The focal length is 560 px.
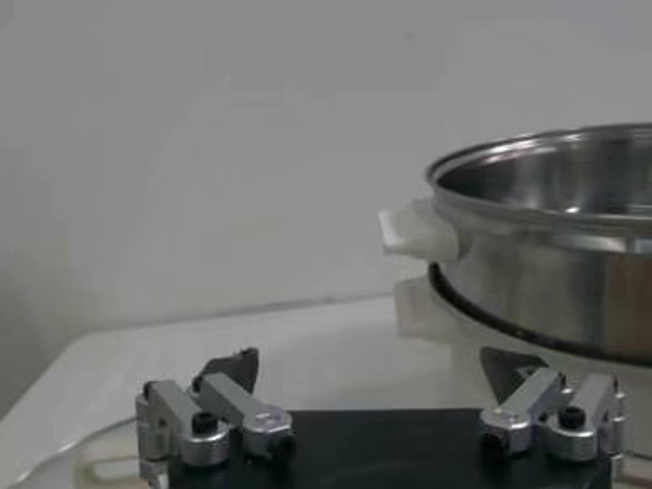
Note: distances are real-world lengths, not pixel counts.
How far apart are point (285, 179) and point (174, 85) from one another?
0.562 ft

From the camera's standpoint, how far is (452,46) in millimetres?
645

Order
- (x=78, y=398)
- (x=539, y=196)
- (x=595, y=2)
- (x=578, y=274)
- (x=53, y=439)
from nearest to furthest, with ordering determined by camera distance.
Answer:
(x=578, y=274) → (x=539, y=196) → (x=53, y=439) → (x=78, y=398) → (x=595, y=2)

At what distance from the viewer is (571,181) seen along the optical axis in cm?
46.4

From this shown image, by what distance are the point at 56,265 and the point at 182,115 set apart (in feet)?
0.841

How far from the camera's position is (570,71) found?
25.90 inches

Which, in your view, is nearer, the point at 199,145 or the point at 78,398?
the point at 78,398

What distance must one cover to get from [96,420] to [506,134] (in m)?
0.560

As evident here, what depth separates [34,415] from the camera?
56.5cm

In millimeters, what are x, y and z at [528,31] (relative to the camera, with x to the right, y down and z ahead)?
(241, -253, 641)

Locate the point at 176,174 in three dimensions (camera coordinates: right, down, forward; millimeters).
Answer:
(-184, -86, 683)

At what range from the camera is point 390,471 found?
148 mm

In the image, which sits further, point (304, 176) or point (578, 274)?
point (304, 176)

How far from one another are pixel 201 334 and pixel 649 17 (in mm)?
665

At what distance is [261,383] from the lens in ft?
1.872

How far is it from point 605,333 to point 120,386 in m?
0.498

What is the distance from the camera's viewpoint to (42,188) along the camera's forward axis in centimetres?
68.2

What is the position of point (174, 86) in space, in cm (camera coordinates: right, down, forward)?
(-17.8, -18.5, 65.0)

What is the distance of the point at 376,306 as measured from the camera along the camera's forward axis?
2.339 ft

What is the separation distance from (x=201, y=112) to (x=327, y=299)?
0.288 m

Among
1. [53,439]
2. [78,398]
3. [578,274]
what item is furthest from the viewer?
[78,398]

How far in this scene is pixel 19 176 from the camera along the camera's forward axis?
67.7 centimetres

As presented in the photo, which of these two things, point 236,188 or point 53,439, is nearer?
point 53,439
